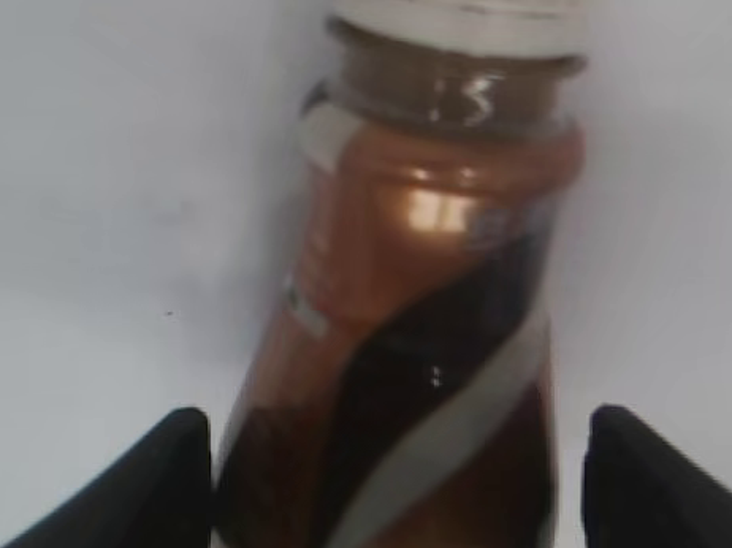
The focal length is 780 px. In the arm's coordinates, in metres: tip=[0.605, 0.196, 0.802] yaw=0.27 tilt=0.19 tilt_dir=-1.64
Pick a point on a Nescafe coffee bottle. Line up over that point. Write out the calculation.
Nescafe coffee bottle: at (385, 471)
Going straight down, the gripper lands at: (399, 464)
Gap right in the picture: about 0.000 m
Gap up in the picture: about 0.018 m
Picture right, in the arm's axes = (cos(yaw), sin(yaw)) = (cos(0.27), sin(0.27)) = (0.964, 0.267)
Picture up, in the arm's axes = (-sin(yaw), cos(yaw)) = (-0.267, 0.964)
Move = gap right * picture right + gap up * picture up = 0.000 * (0.964, 0.267) + 0.018 * (-0.267, 0.964) = (-0.005, 0.017) m
Goal = tip + move = (0.605, 0.196) + (-0.005, 0.017) = (0.600, 0.213) m
Length of the move = sqrt((-0.005)^2 + 0.017^2) = 0.018 m
Already lined up (within 0.02 m)? 0.018 < 0.02, so yes
